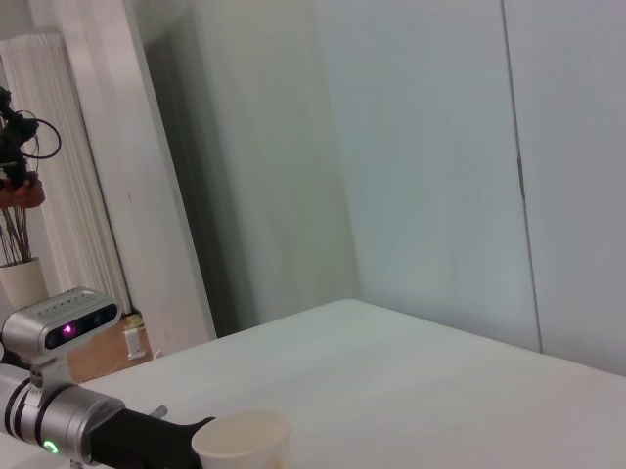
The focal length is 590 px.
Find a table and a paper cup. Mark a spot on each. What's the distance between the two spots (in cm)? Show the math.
Table: pixel (391, 362), depth ≈ 75.0 cm
Paper cup: pixel (245, 440), depth ≈ 45.5 cm
Offset in the image plane ≈ 14.8 cm
Depth offset = 75.0 - 45.5 = 29.5 cm
Straight-line distance = √(offset in the image plane² + depth offset²) = √(14.8² + 29.5²) = 33.0 cm
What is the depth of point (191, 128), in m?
2.178
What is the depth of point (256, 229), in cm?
182.3
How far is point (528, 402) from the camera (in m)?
0.589
